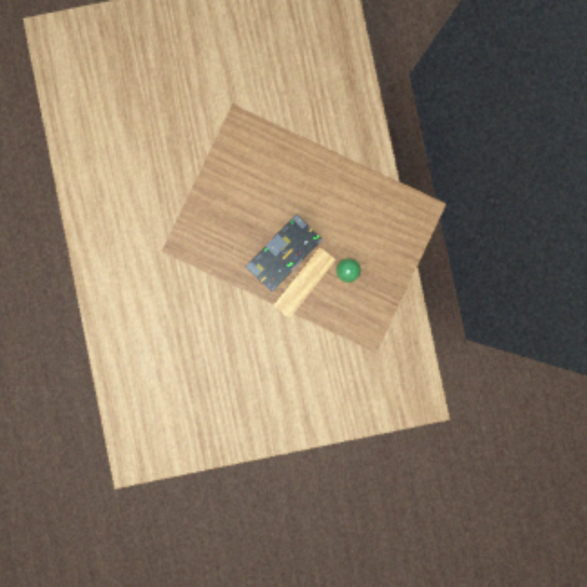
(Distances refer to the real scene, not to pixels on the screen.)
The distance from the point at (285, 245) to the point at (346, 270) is 105 millimeters.
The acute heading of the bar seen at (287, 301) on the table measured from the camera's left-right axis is 52°.
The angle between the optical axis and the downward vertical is 3°.
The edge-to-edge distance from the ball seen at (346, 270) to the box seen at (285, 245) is 44 millimeters.
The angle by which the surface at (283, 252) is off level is 0°.
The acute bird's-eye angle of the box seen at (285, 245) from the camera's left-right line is 46°.
